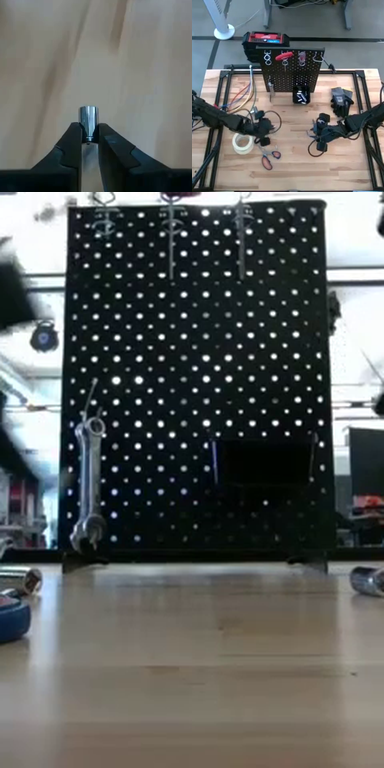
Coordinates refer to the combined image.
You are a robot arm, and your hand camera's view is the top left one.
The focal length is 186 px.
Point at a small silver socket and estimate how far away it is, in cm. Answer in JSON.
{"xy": [89, 121], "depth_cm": 10.3}
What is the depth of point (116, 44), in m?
0.189
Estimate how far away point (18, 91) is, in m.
0.181
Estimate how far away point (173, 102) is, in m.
0.159
